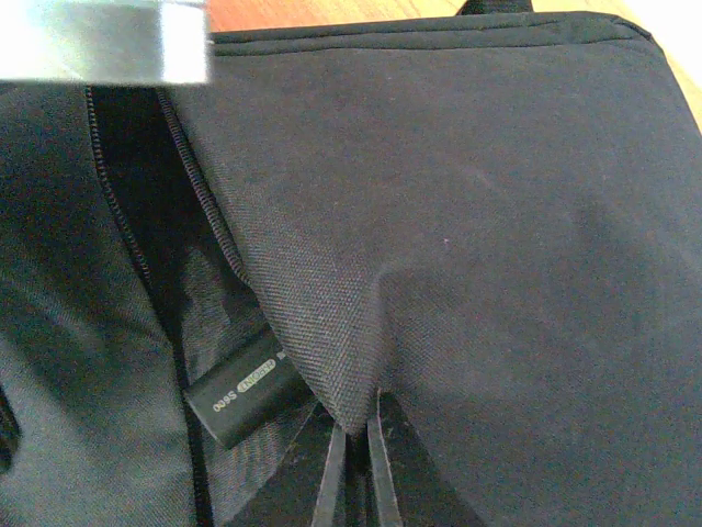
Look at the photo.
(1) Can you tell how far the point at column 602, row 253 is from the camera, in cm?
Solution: 20.8
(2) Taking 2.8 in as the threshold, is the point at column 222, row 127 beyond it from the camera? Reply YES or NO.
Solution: YES.
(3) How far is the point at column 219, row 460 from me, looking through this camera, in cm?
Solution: 13.7
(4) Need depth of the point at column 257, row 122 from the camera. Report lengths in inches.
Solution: 6.1
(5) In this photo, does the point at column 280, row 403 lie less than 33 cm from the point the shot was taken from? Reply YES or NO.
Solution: YES.
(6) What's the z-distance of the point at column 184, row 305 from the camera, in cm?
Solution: 15.6
